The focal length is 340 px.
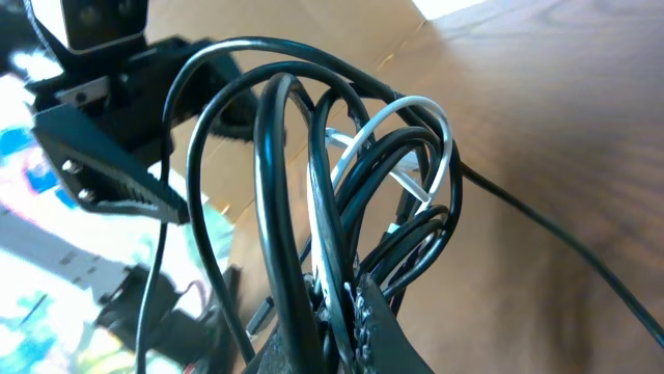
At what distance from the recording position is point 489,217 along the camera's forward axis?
283mm

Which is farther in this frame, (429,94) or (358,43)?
(358,43)

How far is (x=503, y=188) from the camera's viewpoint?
11.53 inches

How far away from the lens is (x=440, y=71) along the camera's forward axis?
591 mm

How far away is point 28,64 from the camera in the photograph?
21.4 centimetres

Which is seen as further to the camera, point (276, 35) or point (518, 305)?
point (276, 35)

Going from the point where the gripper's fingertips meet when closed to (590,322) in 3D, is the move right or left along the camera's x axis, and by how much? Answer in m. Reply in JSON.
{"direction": "right", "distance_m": 0.142}

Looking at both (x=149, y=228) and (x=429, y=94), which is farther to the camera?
(x=149, y=228)

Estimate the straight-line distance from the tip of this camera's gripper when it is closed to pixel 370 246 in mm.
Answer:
300

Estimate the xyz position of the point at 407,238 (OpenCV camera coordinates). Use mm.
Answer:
(31, 21, 134)

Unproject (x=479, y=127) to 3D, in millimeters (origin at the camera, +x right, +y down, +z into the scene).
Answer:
(173, -67, 385)

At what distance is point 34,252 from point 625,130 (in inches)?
23.19

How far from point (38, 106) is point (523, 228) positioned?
31.3cm

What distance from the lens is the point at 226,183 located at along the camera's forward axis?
3.258 ft

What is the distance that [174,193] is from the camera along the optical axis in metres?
0.163

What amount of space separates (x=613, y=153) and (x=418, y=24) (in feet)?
2.662

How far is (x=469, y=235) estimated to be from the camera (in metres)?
0.286

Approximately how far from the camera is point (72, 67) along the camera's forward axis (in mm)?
184

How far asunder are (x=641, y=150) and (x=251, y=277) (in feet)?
1.809

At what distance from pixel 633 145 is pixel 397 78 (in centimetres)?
57.2

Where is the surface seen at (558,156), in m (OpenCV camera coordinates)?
(0.187, -0.023, 0.272)

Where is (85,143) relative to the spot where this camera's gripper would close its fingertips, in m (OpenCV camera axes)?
(-0.115, -0.054, 0.062)

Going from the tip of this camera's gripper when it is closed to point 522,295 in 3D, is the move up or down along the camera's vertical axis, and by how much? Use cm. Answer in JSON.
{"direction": "down", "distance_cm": 3.7}

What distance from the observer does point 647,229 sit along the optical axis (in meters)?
0.190

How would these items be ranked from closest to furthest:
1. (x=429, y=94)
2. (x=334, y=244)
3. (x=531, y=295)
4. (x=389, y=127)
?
1. (x=334, y=244)
2. (x=531, y=295)
3. (x=429, y=94)
4. (x=389, y=127)

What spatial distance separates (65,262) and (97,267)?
0.033m

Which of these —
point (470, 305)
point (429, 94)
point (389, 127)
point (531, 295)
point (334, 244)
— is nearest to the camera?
point (334, 244)
